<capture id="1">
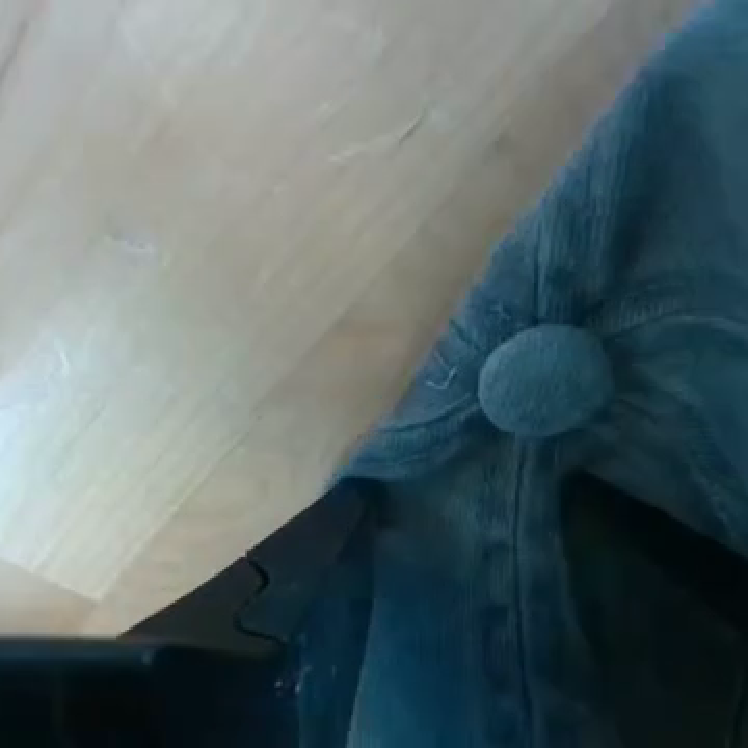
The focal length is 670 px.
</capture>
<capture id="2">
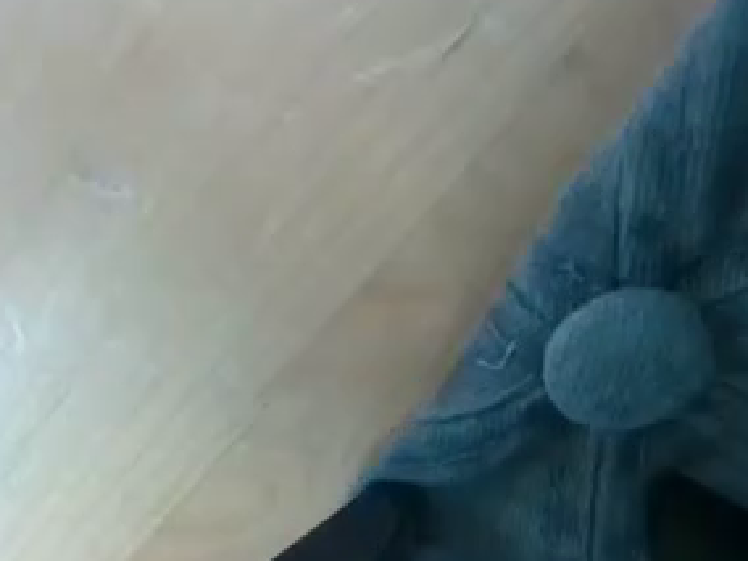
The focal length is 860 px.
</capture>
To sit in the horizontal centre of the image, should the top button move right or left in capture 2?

Left

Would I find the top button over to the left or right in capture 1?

Right

